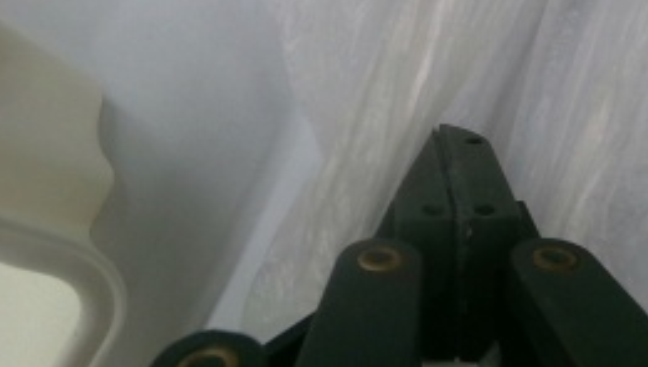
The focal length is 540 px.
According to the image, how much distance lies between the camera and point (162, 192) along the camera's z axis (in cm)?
12.7

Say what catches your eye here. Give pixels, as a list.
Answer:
- plastic bag (530, 28)

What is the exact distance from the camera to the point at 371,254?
0.245ft

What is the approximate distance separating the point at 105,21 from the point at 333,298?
4.22 inches

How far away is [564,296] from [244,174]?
0.254 feet

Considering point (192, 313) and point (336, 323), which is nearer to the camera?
point (336, 323)

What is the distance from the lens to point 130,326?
0.406 ft

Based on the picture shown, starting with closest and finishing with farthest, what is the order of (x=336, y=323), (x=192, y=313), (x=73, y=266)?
(x=336, y=323), (x=73, y=266), (x=192, y=313)

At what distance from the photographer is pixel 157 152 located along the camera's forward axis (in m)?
0.13

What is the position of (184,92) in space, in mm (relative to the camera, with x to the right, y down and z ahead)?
(-32, -22, 130)

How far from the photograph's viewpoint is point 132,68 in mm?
135

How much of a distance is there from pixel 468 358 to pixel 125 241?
82 millimetres

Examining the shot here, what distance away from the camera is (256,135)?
12.4cm

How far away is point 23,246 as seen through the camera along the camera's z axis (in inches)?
3.39

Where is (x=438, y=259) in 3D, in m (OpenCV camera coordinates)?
(0.017, 0.011, 0.078)

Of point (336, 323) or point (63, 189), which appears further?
point (63, 189)

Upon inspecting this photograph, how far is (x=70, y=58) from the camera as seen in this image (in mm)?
140
